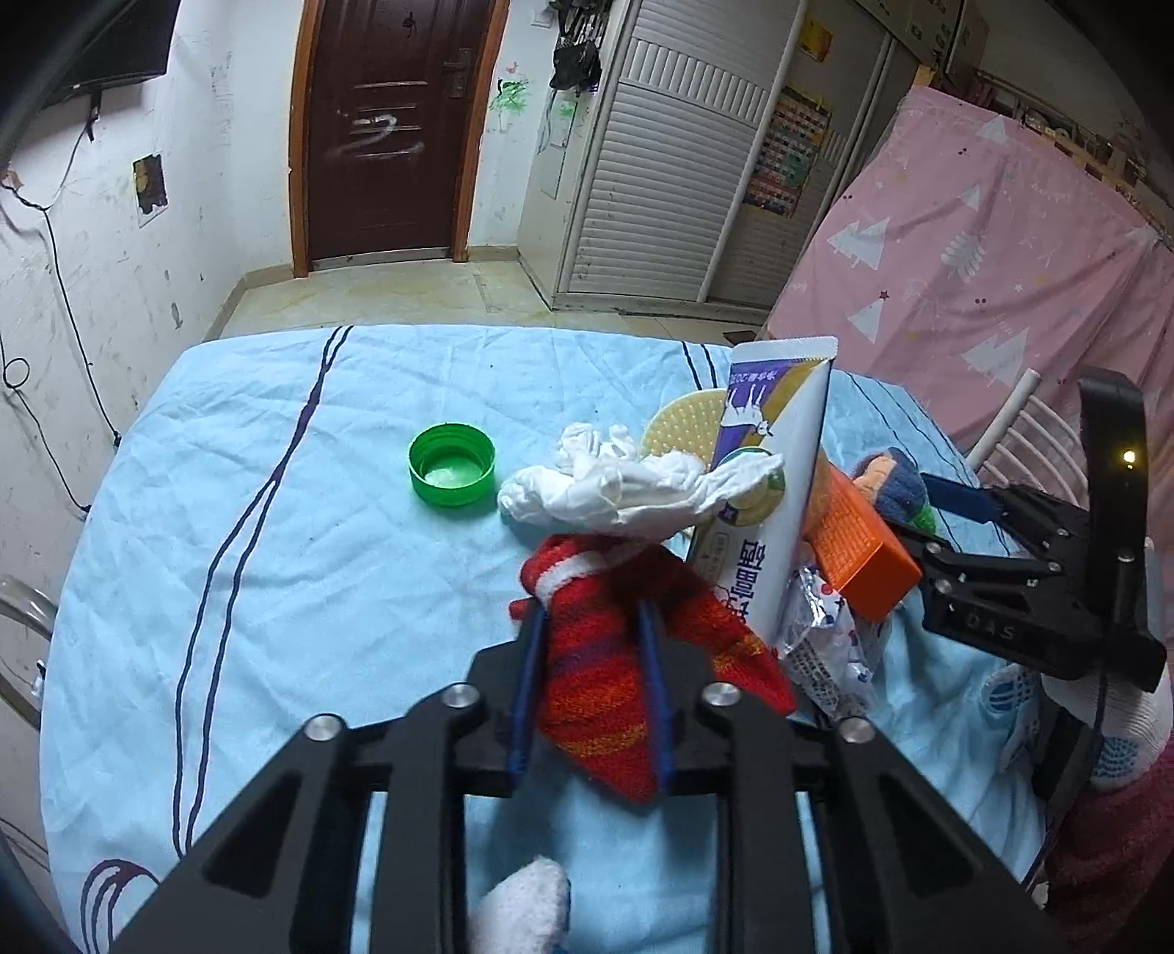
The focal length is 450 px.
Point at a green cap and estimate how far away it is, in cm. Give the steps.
Position in the image: (450, 459)
Opposite edges: (409, 465), (494, 465)
Apparent size = 494 - 409 = 85 px
True size ≈ 3.3 cm
Distance from the camera = focal length * true size / apparent size = 450 * 3.3 / 85 = 17.5 cm
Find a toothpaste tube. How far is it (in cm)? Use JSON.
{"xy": [776, 395], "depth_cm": 12.3}
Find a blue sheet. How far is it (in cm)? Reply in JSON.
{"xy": [348, 597], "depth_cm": 12.6}
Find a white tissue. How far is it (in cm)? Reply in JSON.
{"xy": [601, 488], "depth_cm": 10.3}
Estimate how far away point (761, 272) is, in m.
2.043
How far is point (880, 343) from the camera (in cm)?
116.4
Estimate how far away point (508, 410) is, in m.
0.198
